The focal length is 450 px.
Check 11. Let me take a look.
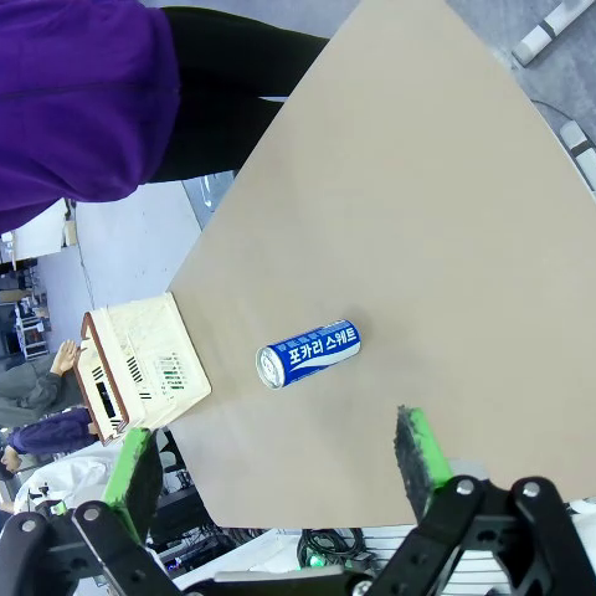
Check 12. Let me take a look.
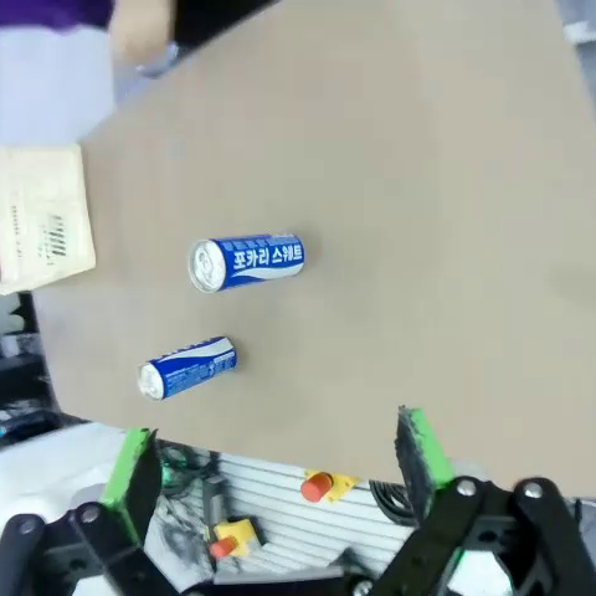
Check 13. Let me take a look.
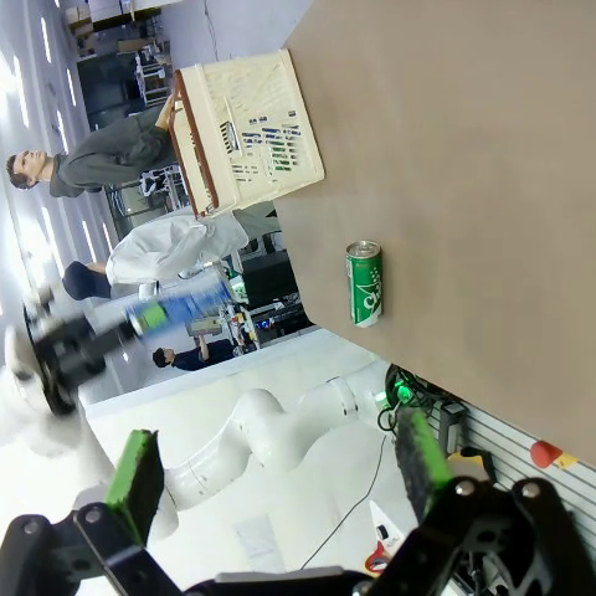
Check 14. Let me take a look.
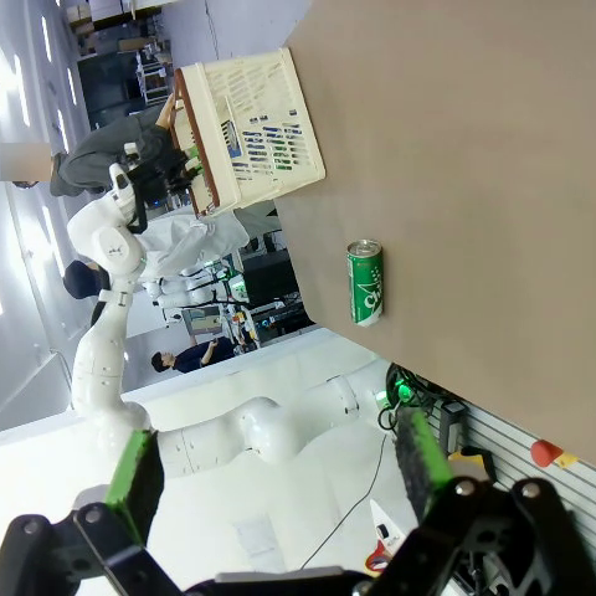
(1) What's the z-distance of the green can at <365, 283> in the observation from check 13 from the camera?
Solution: 669 mm
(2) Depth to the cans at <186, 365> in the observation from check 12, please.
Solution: 545 mm
